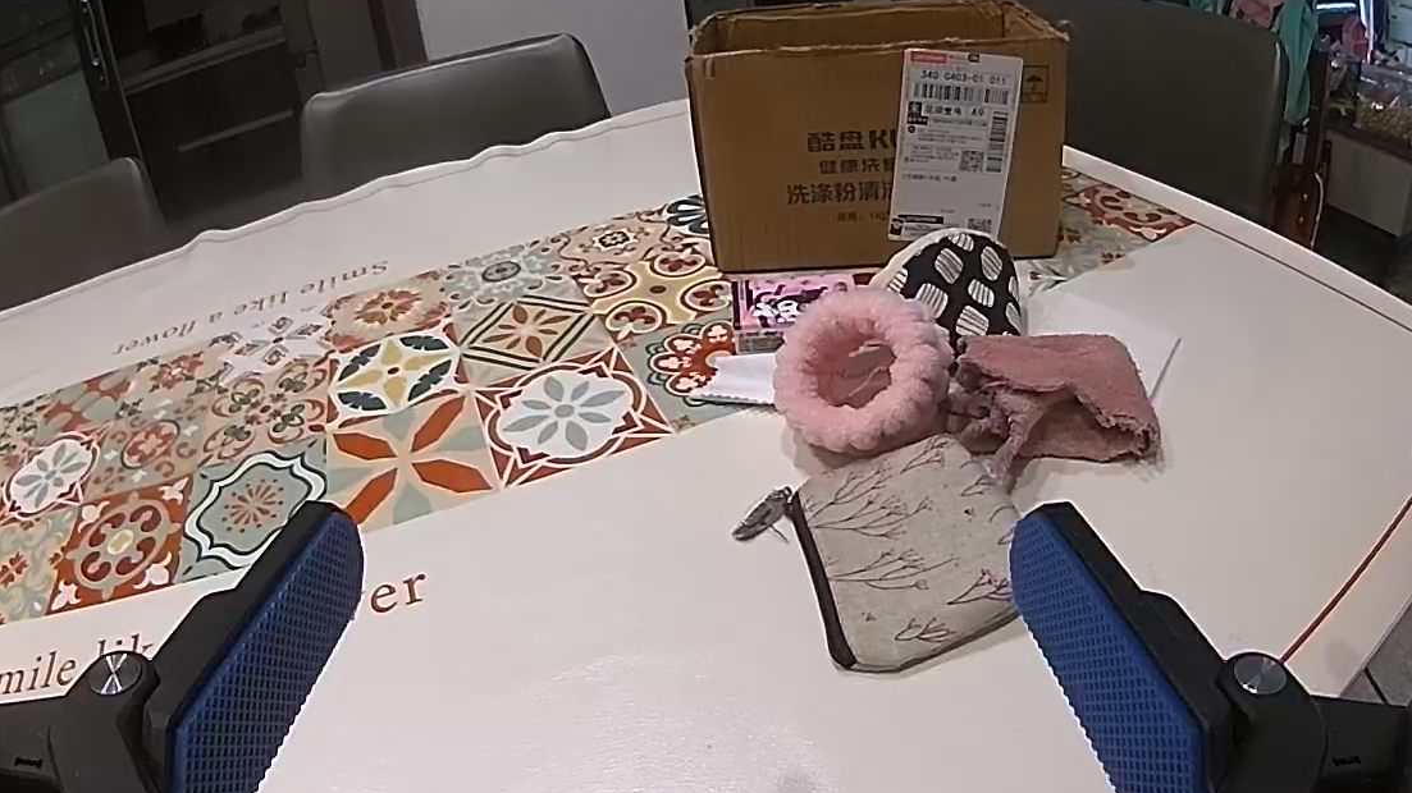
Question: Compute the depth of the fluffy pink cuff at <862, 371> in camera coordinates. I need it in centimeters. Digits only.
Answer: 34.3

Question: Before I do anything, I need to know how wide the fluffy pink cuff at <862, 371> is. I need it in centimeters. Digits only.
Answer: 7.4

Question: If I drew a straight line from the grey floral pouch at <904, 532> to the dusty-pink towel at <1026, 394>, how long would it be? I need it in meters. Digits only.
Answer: 0.084

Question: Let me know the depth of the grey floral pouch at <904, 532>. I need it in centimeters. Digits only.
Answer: 28.6

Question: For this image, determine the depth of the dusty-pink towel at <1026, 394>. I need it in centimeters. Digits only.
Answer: 31.4

